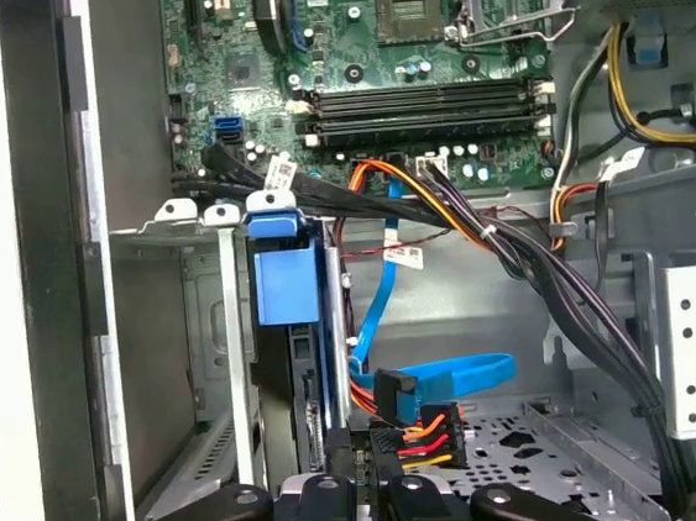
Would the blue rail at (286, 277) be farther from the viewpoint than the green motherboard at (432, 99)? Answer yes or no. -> no
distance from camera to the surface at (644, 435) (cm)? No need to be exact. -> Somewhere near 25 cm.
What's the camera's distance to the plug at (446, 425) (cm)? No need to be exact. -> Roughly 19 cm.
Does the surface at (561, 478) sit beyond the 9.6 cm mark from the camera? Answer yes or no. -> yes
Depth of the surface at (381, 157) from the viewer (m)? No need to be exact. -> Close to 0.31 m.
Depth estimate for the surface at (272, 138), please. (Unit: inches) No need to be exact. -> I'd say 12 in.
